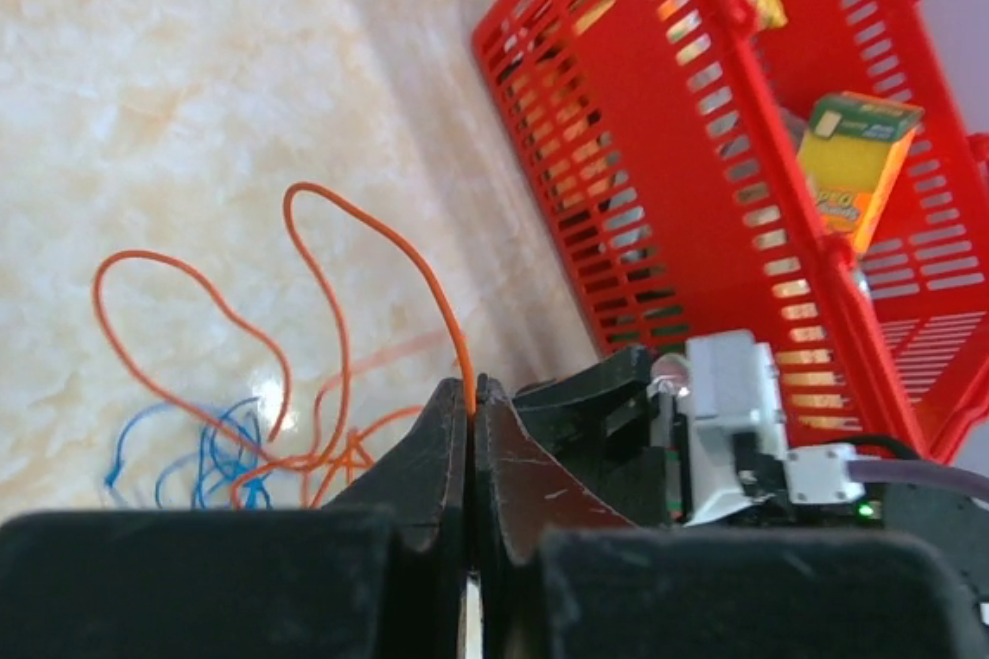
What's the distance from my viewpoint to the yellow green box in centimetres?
56.1 cm.
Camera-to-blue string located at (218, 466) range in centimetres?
39.8 cm.
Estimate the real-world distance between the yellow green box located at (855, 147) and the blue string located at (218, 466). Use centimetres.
54.8 cm.
